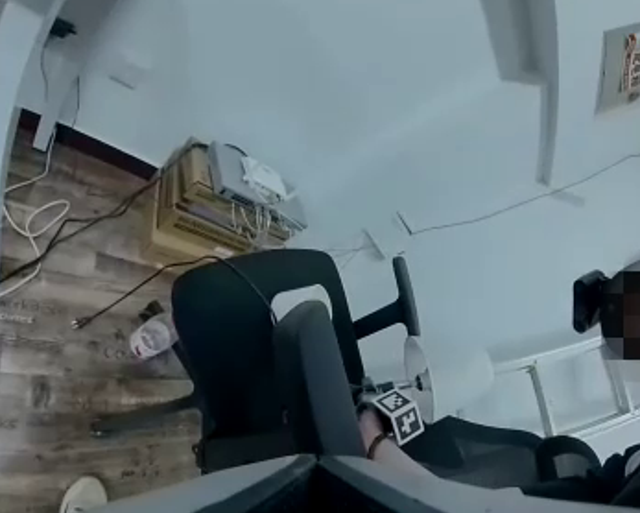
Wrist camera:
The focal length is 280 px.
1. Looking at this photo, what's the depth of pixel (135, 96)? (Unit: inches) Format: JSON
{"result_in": 29}
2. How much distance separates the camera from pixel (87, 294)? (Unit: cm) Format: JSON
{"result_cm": 65}
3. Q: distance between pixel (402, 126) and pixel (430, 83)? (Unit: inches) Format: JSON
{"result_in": 7}
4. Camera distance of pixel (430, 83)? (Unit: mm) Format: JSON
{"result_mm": 904}
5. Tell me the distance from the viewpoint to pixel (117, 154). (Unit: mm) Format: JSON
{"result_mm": 874}
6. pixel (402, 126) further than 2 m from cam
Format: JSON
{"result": false}
